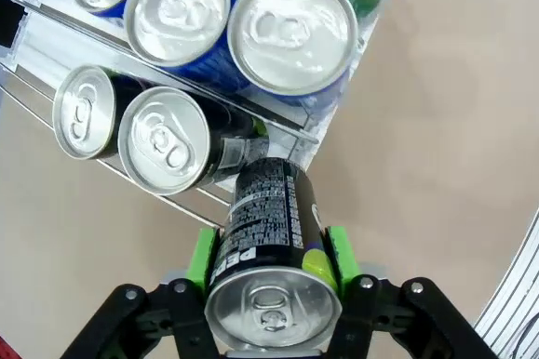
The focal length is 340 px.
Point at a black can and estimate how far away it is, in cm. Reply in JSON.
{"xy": [274, 299], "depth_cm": 10.6}
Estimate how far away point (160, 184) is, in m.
0.152
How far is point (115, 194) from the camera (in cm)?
30.0
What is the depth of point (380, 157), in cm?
26.4
